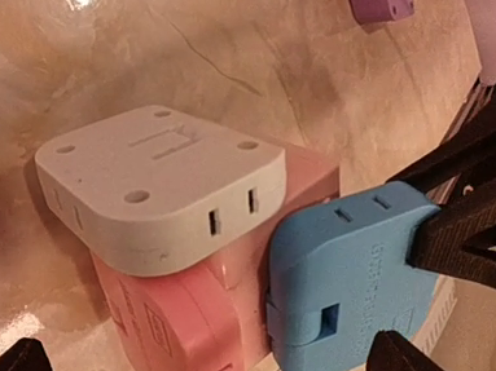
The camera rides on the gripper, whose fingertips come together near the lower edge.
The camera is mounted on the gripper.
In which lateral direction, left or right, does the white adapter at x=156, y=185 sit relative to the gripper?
Left.

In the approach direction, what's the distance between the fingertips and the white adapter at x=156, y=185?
3.0cm.

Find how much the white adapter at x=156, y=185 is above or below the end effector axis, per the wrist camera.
Up by 2.8cm.

